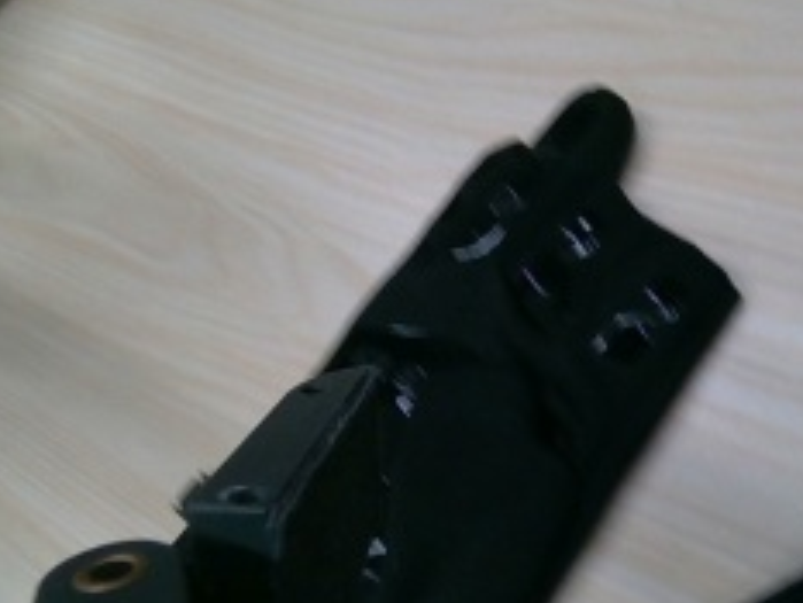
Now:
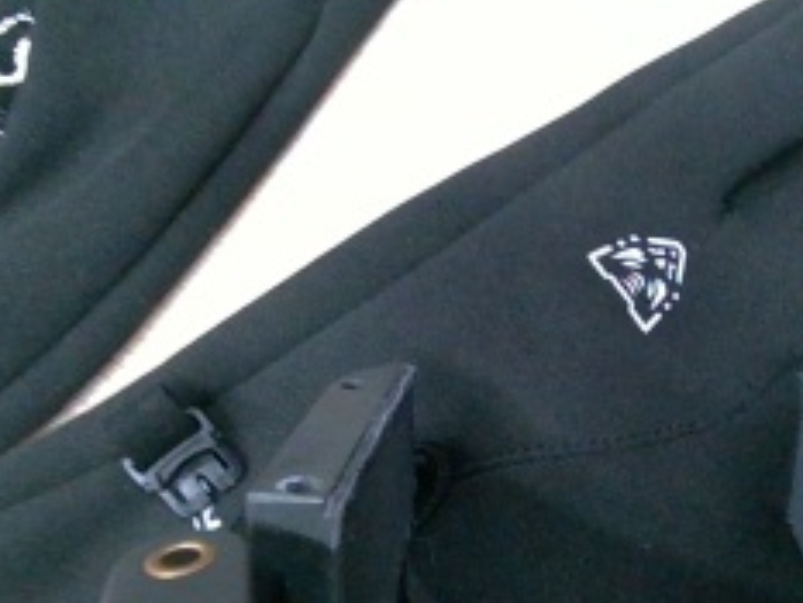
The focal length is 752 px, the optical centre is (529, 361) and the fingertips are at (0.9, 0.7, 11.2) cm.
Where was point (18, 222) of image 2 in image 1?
out of view
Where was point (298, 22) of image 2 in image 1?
[569, 494]
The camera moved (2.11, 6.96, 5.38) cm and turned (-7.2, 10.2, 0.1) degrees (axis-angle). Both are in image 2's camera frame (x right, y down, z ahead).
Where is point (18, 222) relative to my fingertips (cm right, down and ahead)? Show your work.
In image 1: out of view, so can't triangulate
Depth by eye ≈ 13.1 cm
Right of the camera = (x − centre x) × depth / focal length = (18 − 529) × 13.1 / 752 = -8.9 cm
Down from the camera = (y − centre y) × depth / focal length = (222 − 361) × 13.1 / 752 = -2.4 cm
Offset = (right, down, depth) − fingertips = (-8.9, -2.4, 13.1) − (0.9, 0.7, 11.2) = (-9.8, -3.1, 1.9) cm
Between the fingers? no
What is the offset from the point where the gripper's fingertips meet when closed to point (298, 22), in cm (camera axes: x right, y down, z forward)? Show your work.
In image 1: (569, 494)
Lens distortion: small
Without the rotation = (569, 494) rotated by (7.2, -10.2, -0.1) degrees = (435, 399)
Shift in y = 399 − 22 = 377 px
Pixels from centre = 399 − 361 = 38 px
Depth = (focal length × move down − pixels from centre × move ahead) / shift = (752 × 6.96 − 38 × 5.38) / 377 = (5233.92 − 204.44) / 377 = 5029.48 / 377 = 13.3 cm
Right of the camera = (x − centre x) × depth / focal length = (298 − 529) × 13.3 / 752 = -4.1 cm
Down from the camera = (y − centre y) × depth / focal length = (22 − 361) × 13.3 / 752 = -6.0 cm
Offset = (right, down, depth) − fingertips = (-4.1, -6.0, 13.3) − (0.9, 0.7, 11.2) = (-5.0, -6.7, 2.1) cm
Between the fingers? no
